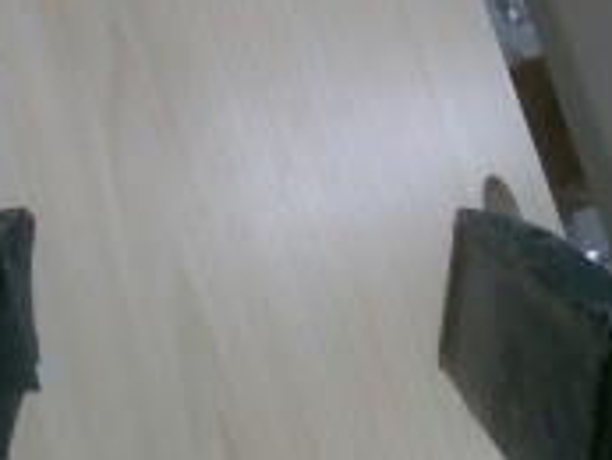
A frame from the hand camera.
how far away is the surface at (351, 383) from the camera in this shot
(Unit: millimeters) 307 mm
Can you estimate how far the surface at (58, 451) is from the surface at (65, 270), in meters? 0.049 m
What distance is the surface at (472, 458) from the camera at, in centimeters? 36.8 cm
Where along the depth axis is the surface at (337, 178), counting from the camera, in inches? 13.2 in
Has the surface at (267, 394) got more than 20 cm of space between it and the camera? Yes
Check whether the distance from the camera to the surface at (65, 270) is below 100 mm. No
